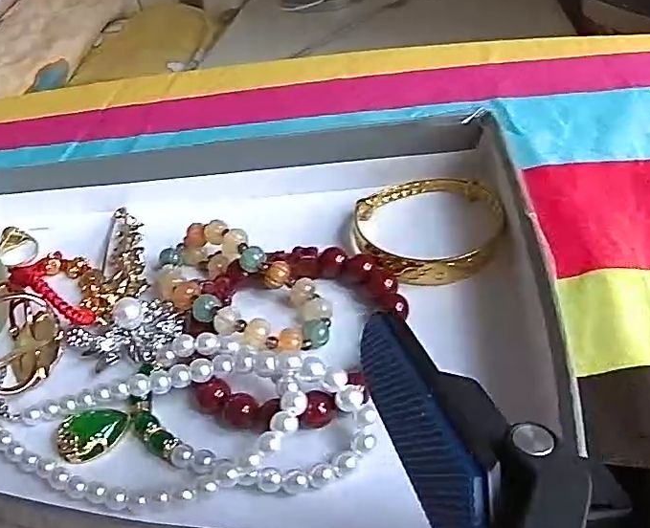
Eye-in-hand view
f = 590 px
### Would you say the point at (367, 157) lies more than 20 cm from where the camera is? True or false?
true

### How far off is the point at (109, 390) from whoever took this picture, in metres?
The depth is 0.185 m.

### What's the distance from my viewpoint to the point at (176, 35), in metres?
0.876 m from the camera.

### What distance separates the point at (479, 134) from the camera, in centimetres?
Roughly 24.2 cm.

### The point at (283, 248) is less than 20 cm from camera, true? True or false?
false

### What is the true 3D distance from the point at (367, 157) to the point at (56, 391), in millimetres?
159 mm or so.

